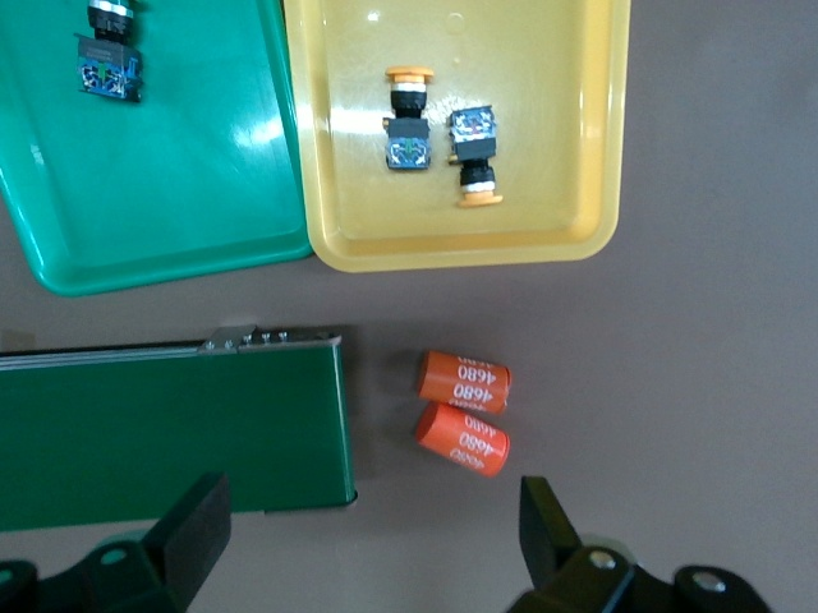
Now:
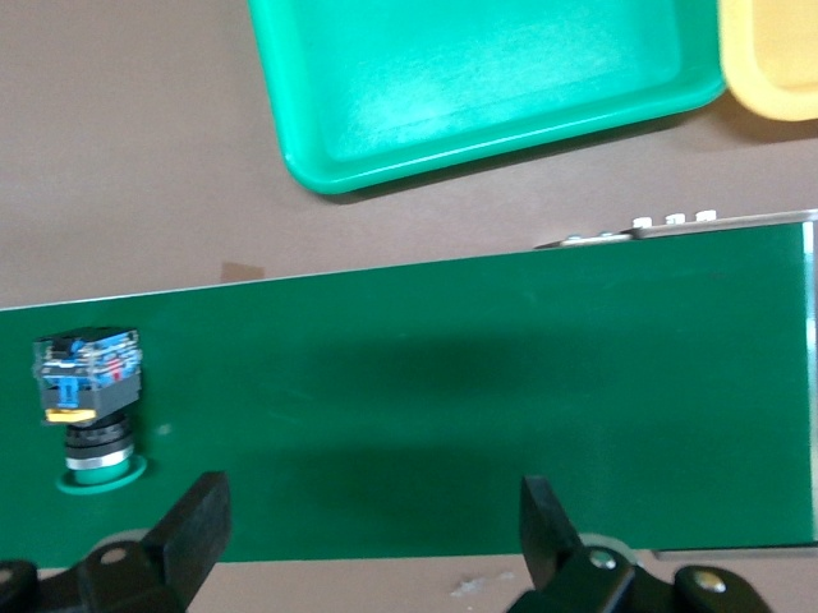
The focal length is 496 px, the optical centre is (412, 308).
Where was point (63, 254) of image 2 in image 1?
out of view
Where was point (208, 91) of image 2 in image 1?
out of view
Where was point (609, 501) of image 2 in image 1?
[237, 489]
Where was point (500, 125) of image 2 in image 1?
[189, 253]
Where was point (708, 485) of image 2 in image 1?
[290, 480]
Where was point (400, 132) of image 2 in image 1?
[123, 251]
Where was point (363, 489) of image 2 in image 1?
[94, 488]
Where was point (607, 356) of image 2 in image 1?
[229, 415]
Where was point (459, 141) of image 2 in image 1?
[159, 264]
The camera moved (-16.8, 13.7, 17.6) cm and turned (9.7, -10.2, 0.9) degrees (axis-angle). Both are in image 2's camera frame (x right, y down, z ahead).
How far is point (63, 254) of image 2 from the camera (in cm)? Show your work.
Match in image 1: out of view, so can't triangulate
Depth ≈ 33.9 cm
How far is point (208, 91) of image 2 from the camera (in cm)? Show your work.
Match in image 1: out of view, so can't triangulate
Depth ≈ 31.4 cm
